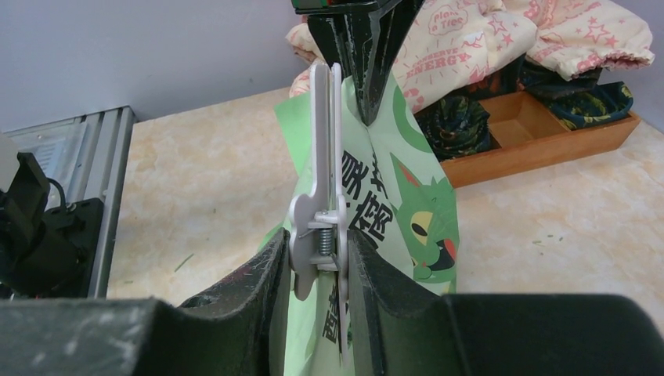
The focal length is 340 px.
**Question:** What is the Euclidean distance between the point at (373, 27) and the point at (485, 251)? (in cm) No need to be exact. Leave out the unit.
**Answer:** 26

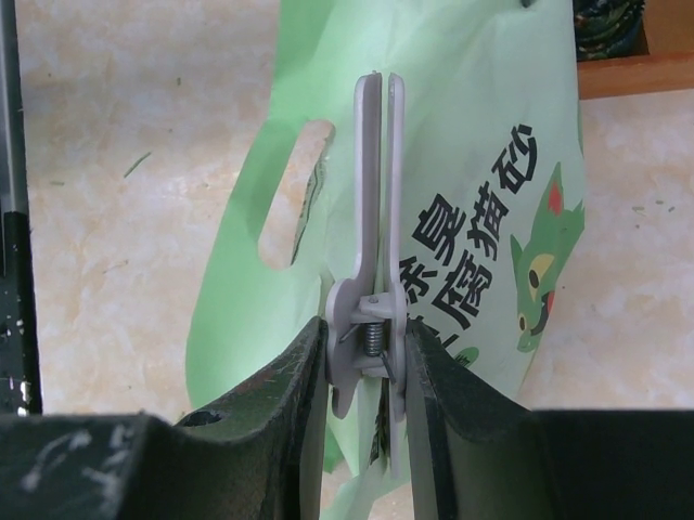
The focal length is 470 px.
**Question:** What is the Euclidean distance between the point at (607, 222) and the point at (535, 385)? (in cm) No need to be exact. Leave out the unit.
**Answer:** 13

